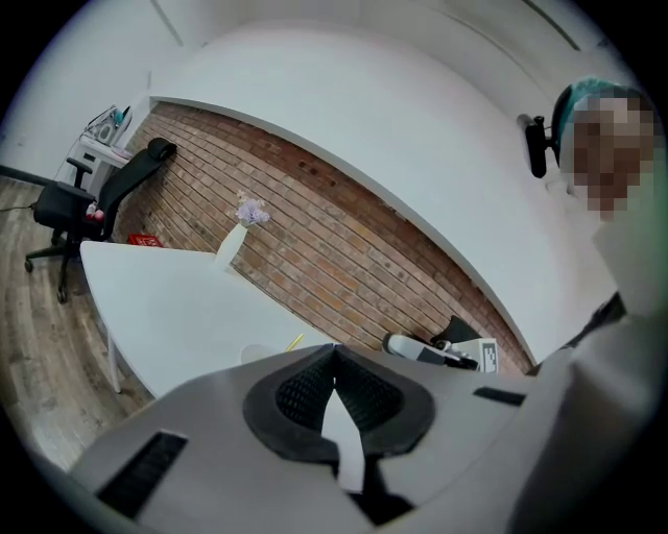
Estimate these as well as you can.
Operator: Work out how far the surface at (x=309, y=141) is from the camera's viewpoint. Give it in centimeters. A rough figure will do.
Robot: 60 cm
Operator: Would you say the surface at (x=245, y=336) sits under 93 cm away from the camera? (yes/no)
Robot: yes
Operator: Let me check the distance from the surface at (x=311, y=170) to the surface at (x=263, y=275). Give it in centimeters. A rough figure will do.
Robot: 59 cm
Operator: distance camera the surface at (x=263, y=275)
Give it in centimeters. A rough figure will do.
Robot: 74 cm
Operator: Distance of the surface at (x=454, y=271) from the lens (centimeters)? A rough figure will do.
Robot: 78 cm
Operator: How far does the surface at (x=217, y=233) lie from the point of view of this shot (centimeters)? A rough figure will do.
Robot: 73 cm
